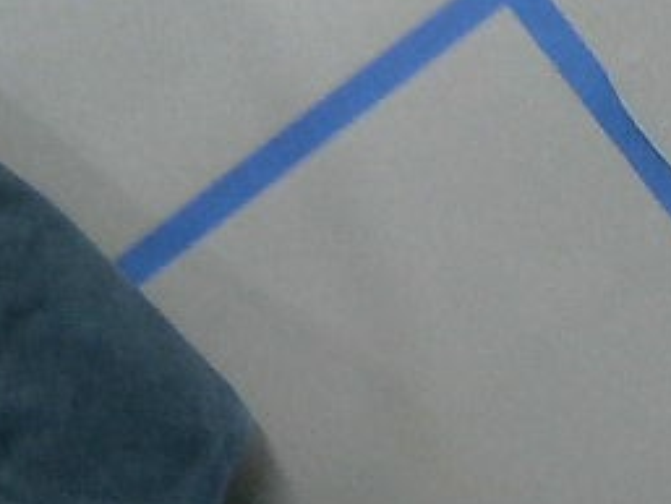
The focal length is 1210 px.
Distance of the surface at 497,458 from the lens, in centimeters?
About 32.6 centimeters.
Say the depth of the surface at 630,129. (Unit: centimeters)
About 32.0 centimeters.
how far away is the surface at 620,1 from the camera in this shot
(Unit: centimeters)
About 31.9 centimeters.
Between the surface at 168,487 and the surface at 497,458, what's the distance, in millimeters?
About 86 millimeters.
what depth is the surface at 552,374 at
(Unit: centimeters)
About 32.4 centimeters.
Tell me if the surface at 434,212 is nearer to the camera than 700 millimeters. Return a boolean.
True
